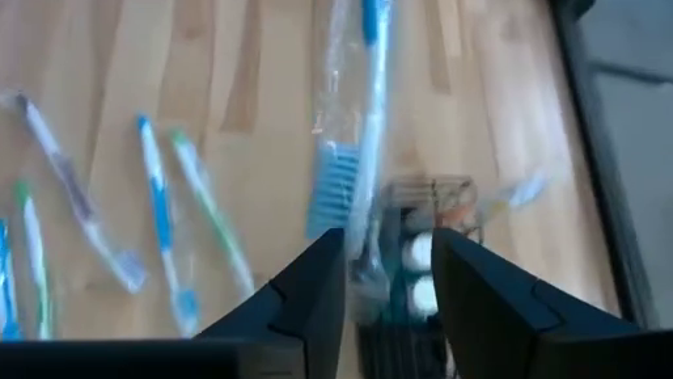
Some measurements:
1. How much distance lies between point (617,11) and point (51,50), point to point (cm)?
247.3
2. how much farther is point (643,68) compared to point (51,50)
[cm]
159.1
3. Which is the closer of the two, point (115,0) or point (519,175)?
point (115,0)
4. Need to know how much deeper point (165,81) is than point (117,277). [cm]
5.8
5. How far from the camera would you say point (617,11) is (cm)?
203.5
